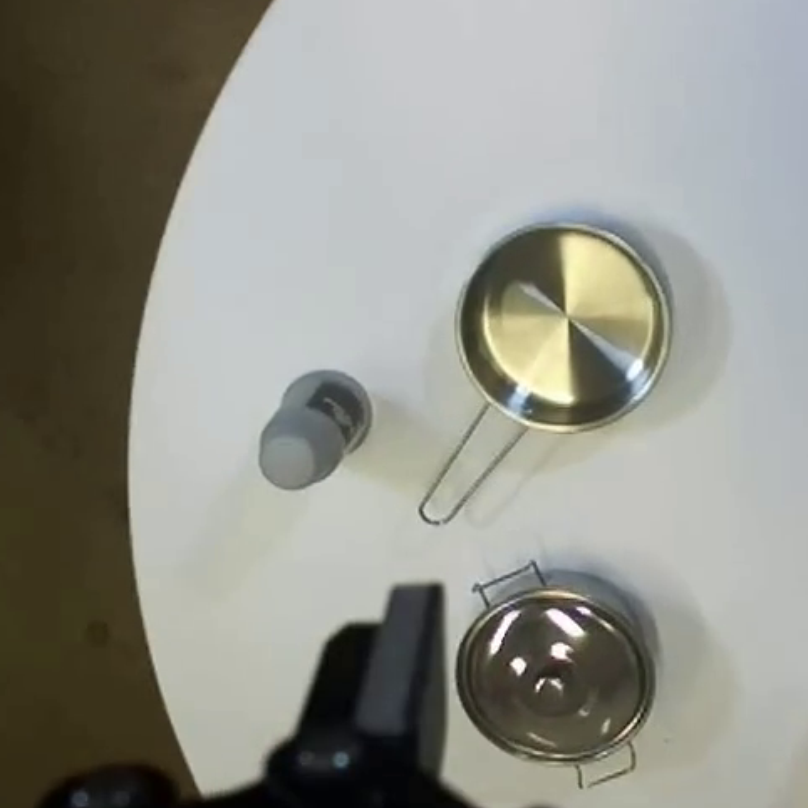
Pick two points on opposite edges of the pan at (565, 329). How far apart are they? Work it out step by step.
Physical span ~ 8.6 cm
Edges: (463, 366), (640, 401)
Apparent span = sqrt((640 - 463)**2 + (401 - 366)**2) = 180 px
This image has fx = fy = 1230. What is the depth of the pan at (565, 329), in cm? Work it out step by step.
Depth = focal length * physical span / apparent span = 1230 * 8.6 / 180 = 58.8 cm
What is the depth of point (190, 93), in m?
1.334
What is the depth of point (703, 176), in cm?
55.3
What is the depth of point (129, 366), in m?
1.462
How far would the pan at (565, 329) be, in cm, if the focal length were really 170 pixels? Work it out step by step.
Depth = focal length * physical span / apparent span = 170 * 8.6 / 180 = 8.1 cm
